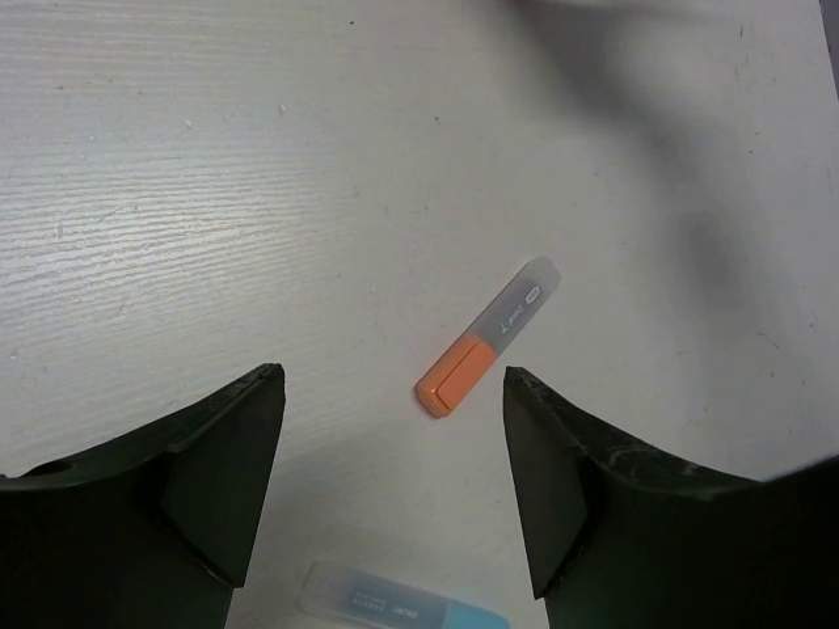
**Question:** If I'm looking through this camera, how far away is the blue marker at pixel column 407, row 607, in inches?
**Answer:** 9.9 inches or so.

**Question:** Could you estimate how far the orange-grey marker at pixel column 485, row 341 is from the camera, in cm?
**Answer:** I'd say 28.5 centimetres.

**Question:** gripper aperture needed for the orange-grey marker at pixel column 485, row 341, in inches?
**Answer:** It measures about 1.0 inches.

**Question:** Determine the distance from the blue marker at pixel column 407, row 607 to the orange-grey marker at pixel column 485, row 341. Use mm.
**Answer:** They're about 141 millimetres apart.

